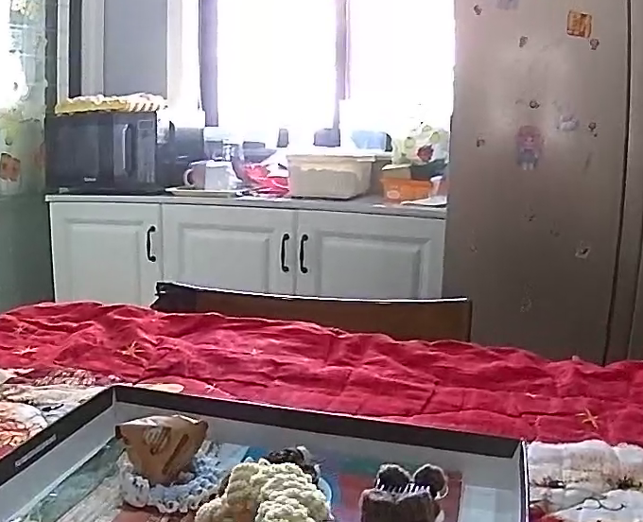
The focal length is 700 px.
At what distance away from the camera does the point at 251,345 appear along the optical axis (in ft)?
2.475

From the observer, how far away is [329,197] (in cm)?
216.2

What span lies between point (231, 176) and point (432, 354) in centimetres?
158.9

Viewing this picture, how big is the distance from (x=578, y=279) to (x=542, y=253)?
0.324 ft

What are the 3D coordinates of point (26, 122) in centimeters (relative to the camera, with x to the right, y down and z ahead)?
(-104.9, -52.8, 236.3)

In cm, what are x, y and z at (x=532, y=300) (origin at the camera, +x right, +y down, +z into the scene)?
(47.6, 7.9, 154.1)

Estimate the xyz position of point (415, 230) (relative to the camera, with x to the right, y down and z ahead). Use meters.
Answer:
(0.263, -0.089, 1.969)

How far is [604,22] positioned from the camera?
1400 mm

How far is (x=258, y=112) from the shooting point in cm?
255.9

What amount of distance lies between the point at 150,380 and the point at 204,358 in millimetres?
70

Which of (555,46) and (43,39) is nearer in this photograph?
(555,46)

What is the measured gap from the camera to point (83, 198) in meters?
2.258

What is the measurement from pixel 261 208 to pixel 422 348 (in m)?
1.393

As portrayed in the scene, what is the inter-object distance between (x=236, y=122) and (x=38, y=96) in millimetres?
745

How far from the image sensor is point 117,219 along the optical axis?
2.237 meters

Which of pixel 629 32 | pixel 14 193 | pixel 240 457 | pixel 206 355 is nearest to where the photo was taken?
pixel 240 457

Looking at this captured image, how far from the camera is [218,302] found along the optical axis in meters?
1.023

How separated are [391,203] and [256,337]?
4.238 ft

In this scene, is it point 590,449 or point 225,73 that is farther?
point 225,73

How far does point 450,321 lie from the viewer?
0.926 m

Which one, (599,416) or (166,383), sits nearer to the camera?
(599,416)

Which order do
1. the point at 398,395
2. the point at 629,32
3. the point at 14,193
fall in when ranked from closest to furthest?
the point at 398,395 → the point at 629,32 → the point at 14,193

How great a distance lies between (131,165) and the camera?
2.211 metres
